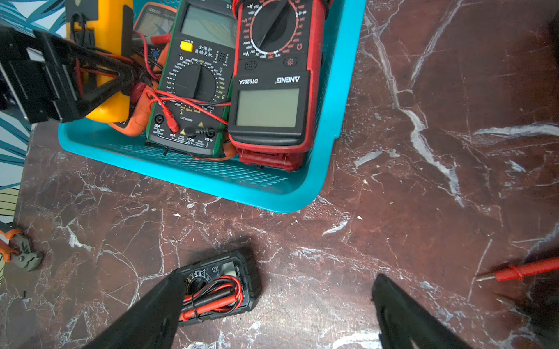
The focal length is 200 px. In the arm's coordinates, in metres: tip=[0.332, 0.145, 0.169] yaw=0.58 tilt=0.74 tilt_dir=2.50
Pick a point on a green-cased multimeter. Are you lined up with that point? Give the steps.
Green-cased multimeter: at (194, 82)
Going straight down, the gripper lands at: (313, 244)
Offset right in the picture ≈ -0.113 m
Offset up in the picture ≈ 0.166 m
Picture right, in the arm's axes = (cos(yaw), sin(yaw)) = (cos(0.58), sin(0.58)) = (0.836, 0.548)
Picture up, in the arm's axes = (-sin(yaw), cos(yaw)) = (-0.548, 0.836)
Move = offset right × picture right + offset up × picture up = -0.113 × (0.836, 0.548) + 0.166 × (-0.548, 0.836) = (-0.185, 0.077) m
Goal = tip + move = (0.332, 0.145) + (-0.185, 0.077) = (0.147, 0.222) m
Distance to move = √((-0.185)² + 0.077²) = 0.200 m
Lined up (within 0.02 m)? 0.200 ≥ 0.02, so no
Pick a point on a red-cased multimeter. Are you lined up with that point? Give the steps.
Red-cased multimeter: at (269, 85)
Going straight down, the gripper lands at: (313, 244)
Offset right in the picture ≈ -0.023 m
Offset up in the picture ≈ 0.143 m
Picture right, in the arm's axes = (cos(yaw), sin(yaw)) = (cos(0.58), sin(0.58)) = (0.836, 0.548)
Picture up, in the arm's axes = (-sin(yaw), cos(yaw)) = (-0.548, 0.836)
Move = offset right × picture right + offset up × picture up = -0.023 × (0.836, 0.548) + 0.143 × (-0.548, 0.836) = (-0.098, 0.107) m
Goal = tip + move = (0.332, 0.145) + (-0.098, 0.107) = (0.234, 0.252) m
Distance to move = √((-0.098)² + 0.107²) = 0.145 m
Lined up (within 0.02 m)? 0.145 ≥ 0.02, so no
